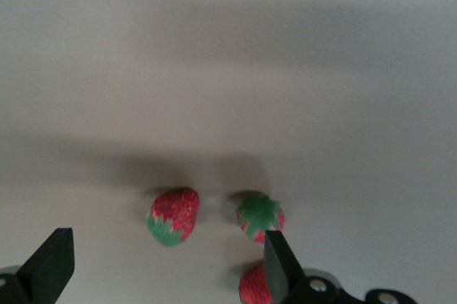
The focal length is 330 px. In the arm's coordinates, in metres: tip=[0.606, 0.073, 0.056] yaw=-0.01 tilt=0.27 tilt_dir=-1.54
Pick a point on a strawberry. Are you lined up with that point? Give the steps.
Strawberry: at (171, 218)
Where the gripper would land: (175, 174)
Error right in the picture ≈ -0.002 m
Error up in the picture ≈ -0.018 m
Picture right, in the arm's axes = (cos(yaw), sin(yaw)) = (cos(-0.01), sin(-0.01)) = (1.000, -0.010)
Picture up, in the arm's axes = (-sin(yaw), cos(yaw)) = (0.010, 1.000)
Move = error right × picture right + error up × picture up = -0.002 × (1.000, -0.010) + (-0.018) × (0.010, 1.000) = (-0.002, -0.018) m
New position = tip + move = (0.606, 0.073) + (-0.002, -0.018) = (0.604, 0.055) m
Length of the move = √((-0.002)² + (-0.018)²) = 0.018 m
Lined up (within 0.02 m)? 0.018 < 0.02, so yes
